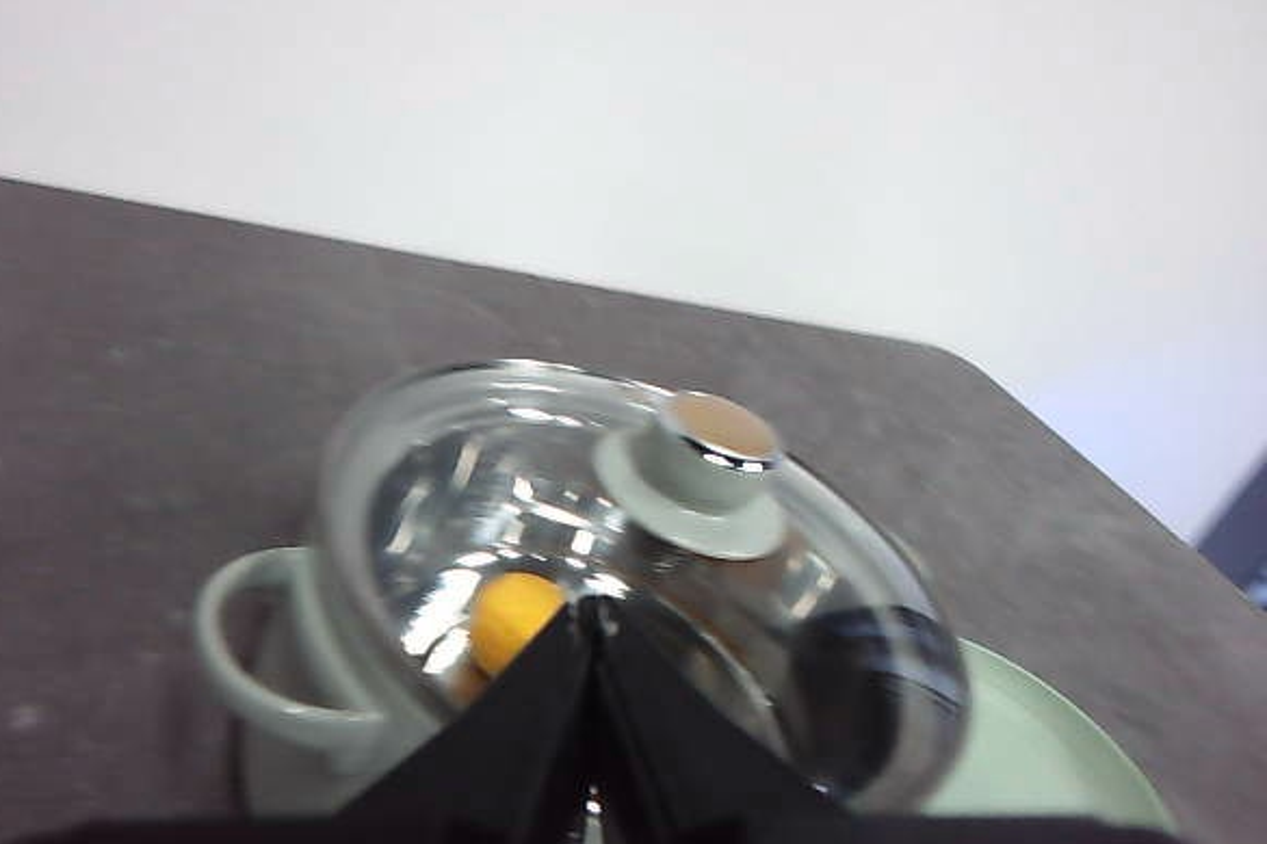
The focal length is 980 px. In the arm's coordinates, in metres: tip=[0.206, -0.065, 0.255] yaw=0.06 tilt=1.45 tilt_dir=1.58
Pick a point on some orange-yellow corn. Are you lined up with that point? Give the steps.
Orange-yellow corn: at (514, 615)
Where the gripper would land if lowered straight down: below the picture
Offset right in the picture ~ 0.022 m
Offset up in the picture ~ 0.181 m
Picture right, in the arm's axes = (cos(yaw), sin(yaw)) = (cos(0.06), sin(0.06)) = (0.998, 0.060)
Picture up, in the arm's axes = (-sin(yaw), cos(yaw)) = (-0.060, 0.998)
Move = offset right * picture right + offset up * picture up = 0.022 * (0.998, 0.060) + 0.181 * (-0.060, 0.998) = (0.011, 0.182) m
New position = tip + move = (0.206, -0.065) + (0.011, 0.182) = (0.217, 0.117) m
Distance to move = sqrt(0.011**2 + 0.182**2) = 0.182 m
Lined up (within 0.02 m)? 0.182 >= 0.02, so no
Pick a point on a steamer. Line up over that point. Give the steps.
Steamer: at (362, 635)
Where the gripper would land if lowered straight down: below the picture
Offset right in the picture ~ -0.028 m
Offset up in the picture ~ 0.113 m
Picture right, in the arm's axes = (cos(yaw), sin(yaw)) = (cos(0.06), sin(0.06)) = (0.998, 0.060)
Picture up, in the arm's axes = (-sin(yaw), cos(yaw)) = (-0.060, 0.998)
Move = offset right * picture right + offset up * picture up = -0.028 * (0.998, 0.060) + 0.113 * (-0.060, 0.998) = (-0.035, 0.111) m
New position = tip + move = (0.206, -0.065) + (-0.035, 0.111) = (0.171, 0.046) m
Distance to move = sqrt((-0.035)**2 + 0.111**2) = 0.116 m
Lined up already (within 0.02 m)? 0.116 >= 0.02, so no
